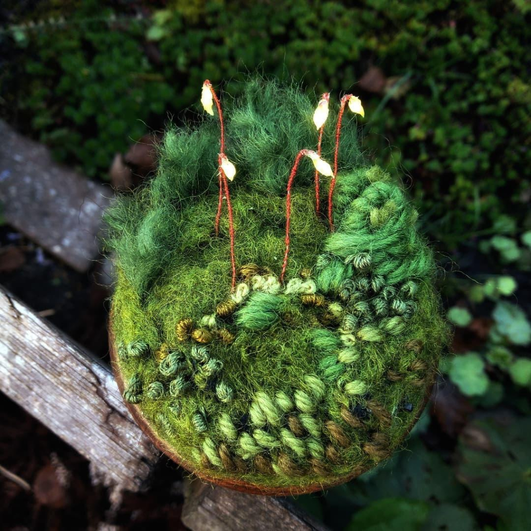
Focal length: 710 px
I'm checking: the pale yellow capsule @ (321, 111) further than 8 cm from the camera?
Yes

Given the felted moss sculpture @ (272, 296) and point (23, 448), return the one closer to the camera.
The felted moss sculpture @ (272, 296)

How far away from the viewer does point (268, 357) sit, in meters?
Approx. 0.208 m

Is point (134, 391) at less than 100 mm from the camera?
No

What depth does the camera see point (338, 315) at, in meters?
Approx. 0.207 m

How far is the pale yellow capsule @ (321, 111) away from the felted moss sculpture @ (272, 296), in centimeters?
Approx. 5.4 cm

